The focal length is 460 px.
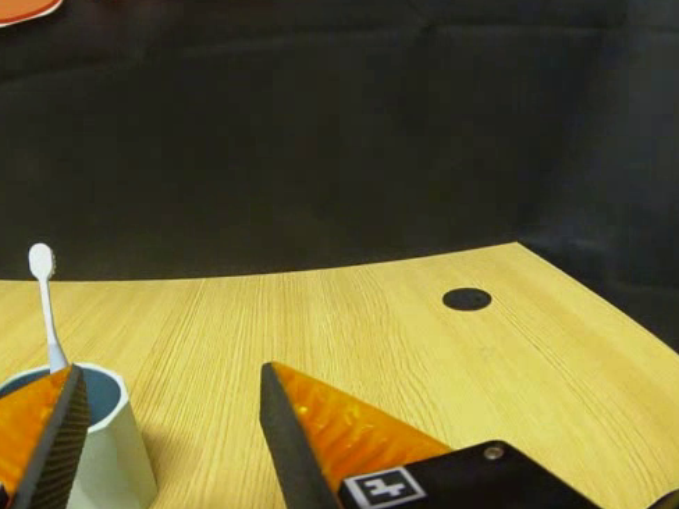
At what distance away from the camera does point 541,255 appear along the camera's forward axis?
579mm

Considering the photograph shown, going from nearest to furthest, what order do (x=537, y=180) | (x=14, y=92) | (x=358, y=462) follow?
1. (x=358, y=462)
2. (x=14, y=92)
3. (x=537, y=180)

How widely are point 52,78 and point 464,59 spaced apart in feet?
1.527

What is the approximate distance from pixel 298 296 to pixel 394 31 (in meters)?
0.335

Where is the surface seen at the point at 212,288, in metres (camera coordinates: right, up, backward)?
(-0.148, -0.047, -0.514)

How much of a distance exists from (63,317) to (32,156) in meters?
0.228

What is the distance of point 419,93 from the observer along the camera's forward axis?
1.497 ft

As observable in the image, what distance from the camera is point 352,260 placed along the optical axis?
561mm

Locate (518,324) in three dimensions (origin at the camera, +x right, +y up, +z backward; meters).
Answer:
(0.178, -0.080, -0.403)

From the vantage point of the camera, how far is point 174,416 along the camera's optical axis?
0.299 metres

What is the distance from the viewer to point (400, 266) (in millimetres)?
546

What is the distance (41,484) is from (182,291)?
0.449 metres

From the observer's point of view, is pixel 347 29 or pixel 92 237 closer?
pixel 347 29

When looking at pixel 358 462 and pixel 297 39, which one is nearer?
pixel 358 462

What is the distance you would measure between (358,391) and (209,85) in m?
0.361

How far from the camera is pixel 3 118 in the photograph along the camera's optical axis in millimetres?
390

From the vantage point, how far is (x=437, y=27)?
0.417 meters

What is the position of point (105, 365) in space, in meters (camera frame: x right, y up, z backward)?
(-0.198, -0.121, -0.351)

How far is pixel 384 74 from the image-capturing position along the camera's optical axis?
1.439 feet

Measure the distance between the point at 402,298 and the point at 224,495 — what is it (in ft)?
0.964

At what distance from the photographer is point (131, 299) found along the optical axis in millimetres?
482

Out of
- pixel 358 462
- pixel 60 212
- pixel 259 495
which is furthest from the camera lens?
pixel 60 212

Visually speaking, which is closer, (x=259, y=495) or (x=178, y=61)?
(x=259, y=495)
